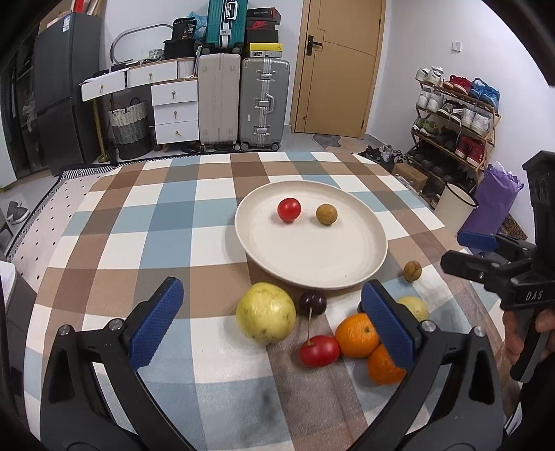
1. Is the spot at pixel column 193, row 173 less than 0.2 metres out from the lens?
No
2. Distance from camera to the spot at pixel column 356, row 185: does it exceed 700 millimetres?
No
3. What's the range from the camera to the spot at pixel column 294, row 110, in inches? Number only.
76.8
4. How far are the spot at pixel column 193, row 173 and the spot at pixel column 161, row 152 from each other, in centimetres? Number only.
140.7
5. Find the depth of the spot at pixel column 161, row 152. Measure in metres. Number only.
1.503
